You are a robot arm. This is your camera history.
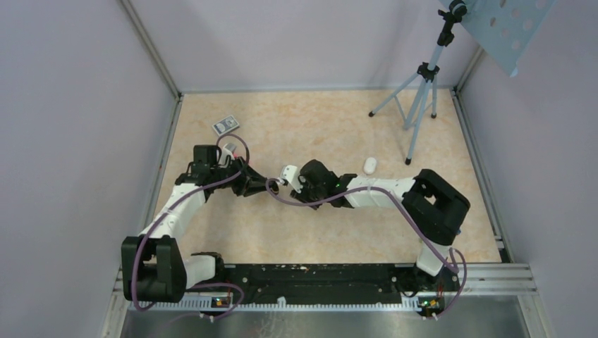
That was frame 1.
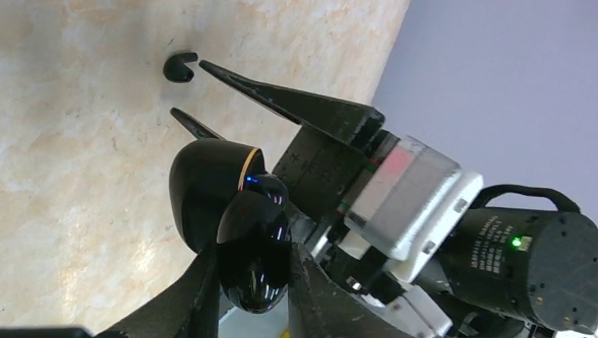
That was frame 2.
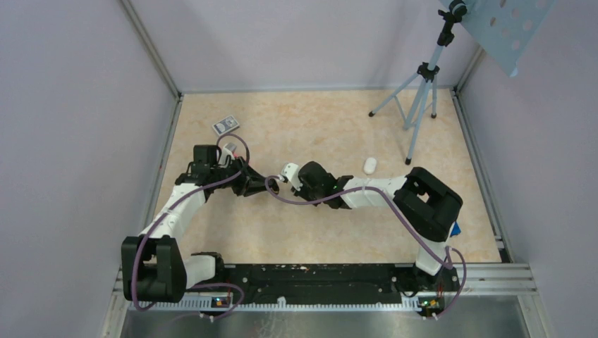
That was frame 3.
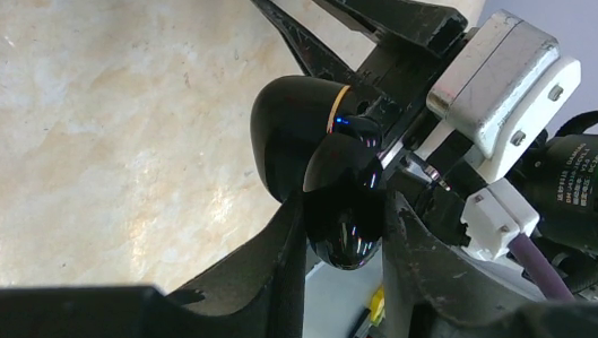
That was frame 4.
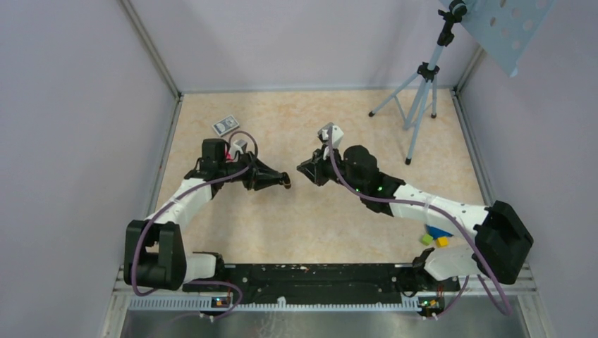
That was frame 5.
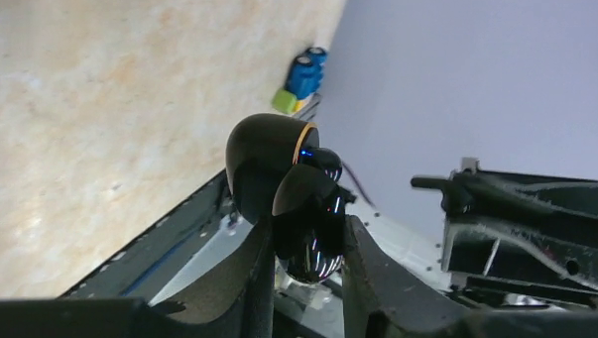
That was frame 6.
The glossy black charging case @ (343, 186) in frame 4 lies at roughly 126 mm from the camera.
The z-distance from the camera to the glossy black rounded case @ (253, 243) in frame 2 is 125 mm.
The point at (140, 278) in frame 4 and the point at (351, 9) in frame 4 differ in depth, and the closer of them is the point at (351, 9) in frame 4.
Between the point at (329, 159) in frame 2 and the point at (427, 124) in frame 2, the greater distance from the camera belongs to the point at (427, 124) in frame 2.
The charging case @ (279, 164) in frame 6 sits 138 mm from the camera.
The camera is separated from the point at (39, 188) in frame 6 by 255 mm.
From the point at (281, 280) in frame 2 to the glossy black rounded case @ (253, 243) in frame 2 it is 18 mm.
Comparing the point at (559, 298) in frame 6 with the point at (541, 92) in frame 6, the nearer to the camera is the point at (559, 298) in frame 6.
